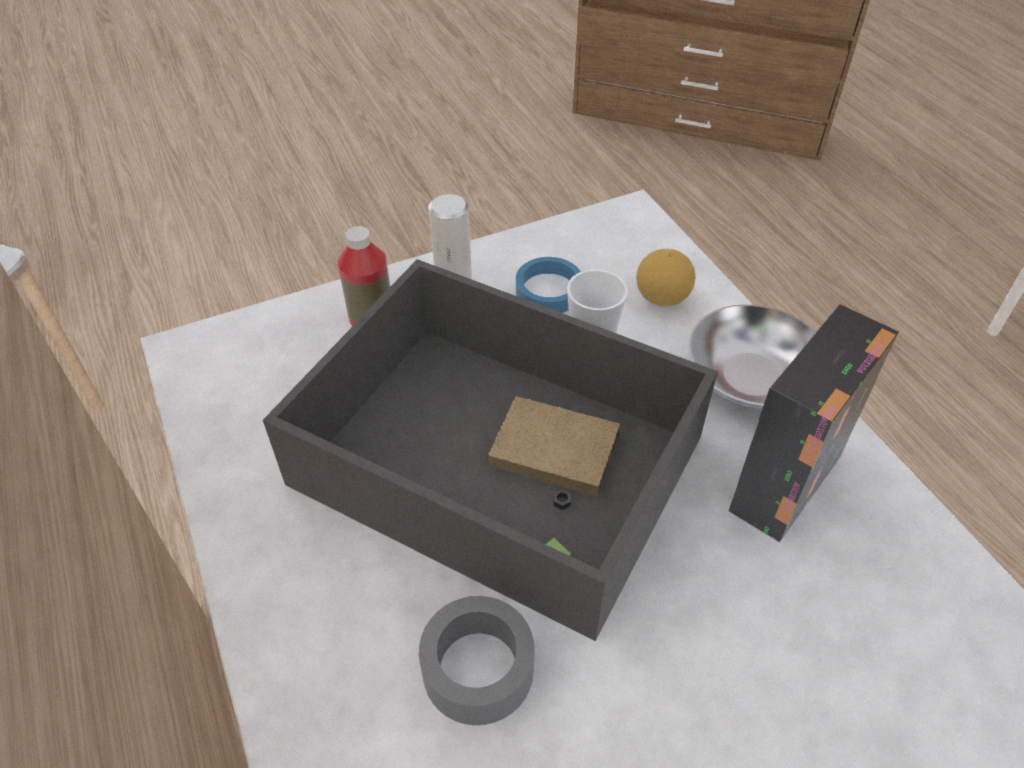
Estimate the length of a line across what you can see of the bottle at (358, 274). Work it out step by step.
True size ≈ 6.1 cm
Edge pixels: (340, 278), (387, 269)
Size in the image = sqrt((387 - 340)^2 + (278 - 269)^2) = 48 px
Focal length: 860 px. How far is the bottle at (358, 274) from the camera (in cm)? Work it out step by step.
Depth = focal length * true size / size in the image = 860 * 6.1 / 48 = 109.3 cm
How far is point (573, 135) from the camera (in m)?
2.832
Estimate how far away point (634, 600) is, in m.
0.907
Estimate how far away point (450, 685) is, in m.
0.798
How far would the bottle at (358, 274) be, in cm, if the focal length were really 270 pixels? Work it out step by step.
Depth = focal length * true size / size in the image = 270 * 6.1 / 48 = 34.3 cm
